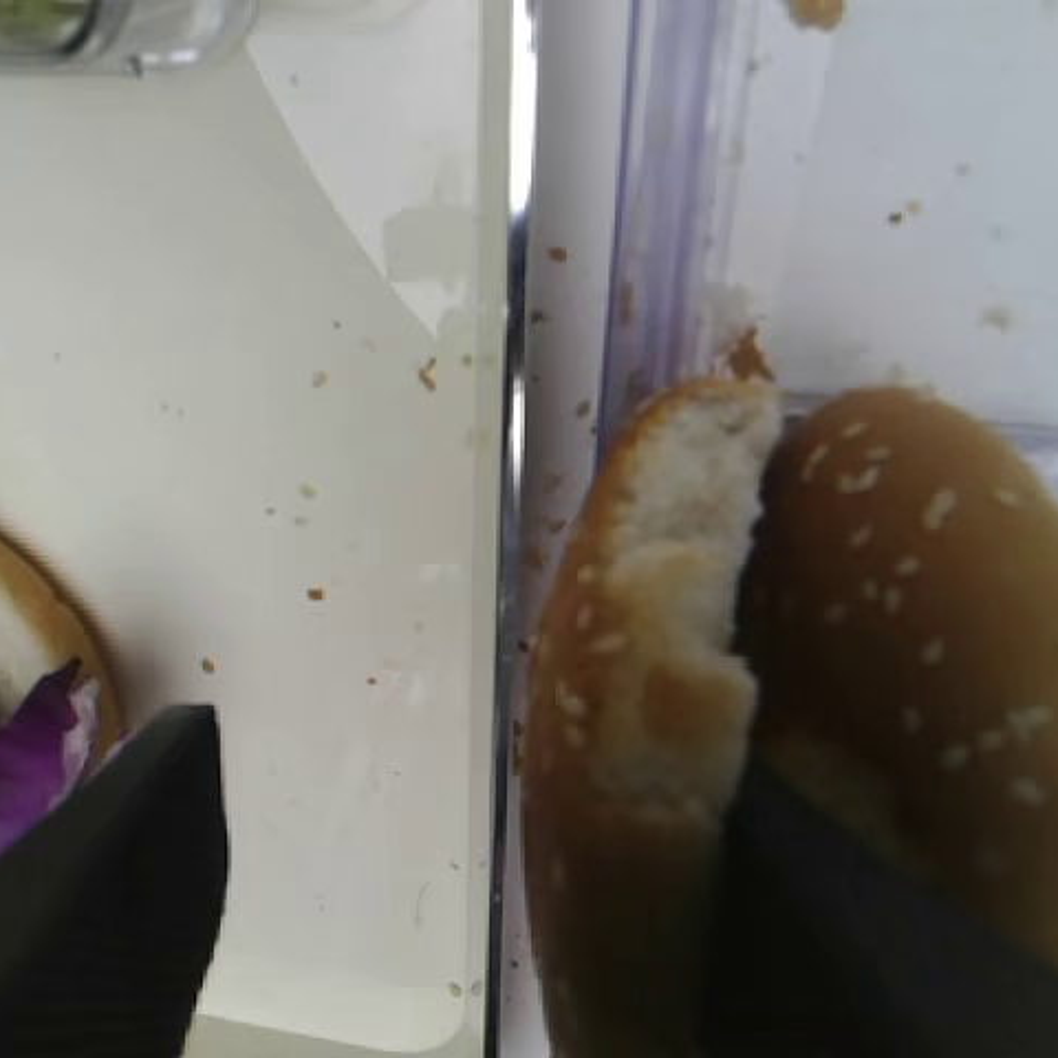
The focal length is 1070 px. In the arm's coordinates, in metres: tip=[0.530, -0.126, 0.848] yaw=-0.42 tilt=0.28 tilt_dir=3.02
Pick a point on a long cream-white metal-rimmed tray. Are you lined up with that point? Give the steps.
Long cream-white metal-rimmed tray: at (175, 336)
Where the gripper would land: (553, 502)
Offset right in the image ≈ -0.067 m
Offset up in the image ≈ 0.024 m
Image right, in the arm's axes = (cos(yaw), sin(yaw)) = (cos(-0.42), sin(-0.42)) = (0.913, -0.408)
Image up, in the arm's axes = (-sin(yaw), cos(yaw)) = (0.408, 0.913)
Move = offset right · image right + offset up · image up = -0.067 · (0.913, -0.408) + 0.024 · (0.408, 0.913) = (-0.051, 0.049) m
Goal = tip + move = (0.530, -0.126) + (-0.051, 0.049) = (0.479, -0.077) m
Distance to move = √((-0.051)² + 0.049²) = 0.071 m
Lined up (within 0.02 m)? 0.071 ≥ 0.02, so no
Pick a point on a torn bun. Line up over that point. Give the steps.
Torn bun: at (937, 644)
Where the gripper would land: (553, 502)
Offset right in the image ≈ 0.048 m
Offset up in the image ≈ 0.023 m, after correcting for the viewing angle (in raw pixels, the point is below the landing spot)
Image right, in the arm's axes = (cos(yaw), sin(yaw)) = (cos(-0.42), sin(-0.42)) = (0.913, -0.408)
Image up, in the arm's axes = (-sin(yaw), cos(yaw)) = (0.408, 0.913)
Move = offset right · image right + offset up · image up = 0.048 · (0.913, -0.408) + 0.023 · (0.408, 0.913) = (0.053, 0.001) m
Goal = tip + move = (0.530, -0.126) + (0.053, 0.001) = (0.583, -0.125) m
Distance to move = √(0.053² + 0.001²) = 0.053 m
Lined up to begin with (within 0.02 m)? 0.053 ≥ 0.02, so no
